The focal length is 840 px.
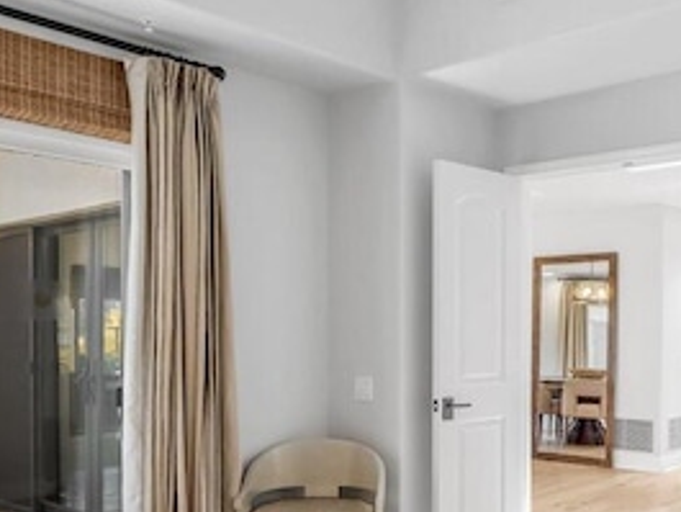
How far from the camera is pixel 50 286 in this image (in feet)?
11.2

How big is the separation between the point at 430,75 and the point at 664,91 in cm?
106

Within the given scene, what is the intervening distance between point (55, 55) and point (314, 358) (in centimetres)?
174

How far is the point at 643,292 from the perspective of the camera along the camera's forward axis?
7450mm

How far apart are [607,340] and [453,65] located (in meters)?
4.75

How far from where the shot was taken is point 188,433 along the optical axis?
3.43 meters

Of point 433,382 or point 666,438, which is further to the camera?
point 666,438

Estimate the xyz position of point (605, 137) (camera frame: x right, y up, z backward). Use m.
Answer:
(1.27, 0.56, -3.96)

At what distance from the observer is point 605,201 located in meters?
7.29

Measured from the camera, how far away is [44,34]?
10.7 feet

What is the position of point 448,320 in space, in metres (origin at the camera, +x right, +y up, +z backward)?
(0.52, -0.31, -3.92)

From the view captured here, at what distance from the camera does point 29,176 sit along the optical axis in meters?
3.37

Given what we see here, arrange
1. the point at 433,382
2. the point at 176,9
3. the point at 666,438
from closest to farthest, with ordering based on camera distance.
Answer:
the point at 176,9 < the point at 433,382 < the point at 666,438

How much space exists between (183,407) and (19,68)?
4.48 feet

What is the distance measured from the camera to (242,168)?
390 centimetres

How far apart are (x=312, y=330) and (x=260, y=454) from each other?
654 mm

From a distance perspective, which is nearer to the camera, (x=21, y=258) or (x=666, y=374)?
(x=21, y=258)

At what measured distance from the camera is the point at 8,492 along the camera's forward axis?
3.25 metres

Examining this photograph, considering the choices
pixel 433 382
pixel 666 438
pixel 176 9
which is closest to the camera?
pixel 176 9

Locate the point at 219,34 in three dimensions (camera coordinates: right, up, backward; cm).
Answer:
(-46, 87, -353)

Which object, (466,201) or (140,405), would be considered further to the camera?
(466,201)

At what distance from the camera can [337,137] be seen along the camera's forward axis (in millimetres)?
4236

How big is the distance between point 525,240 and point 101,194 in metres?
2.12
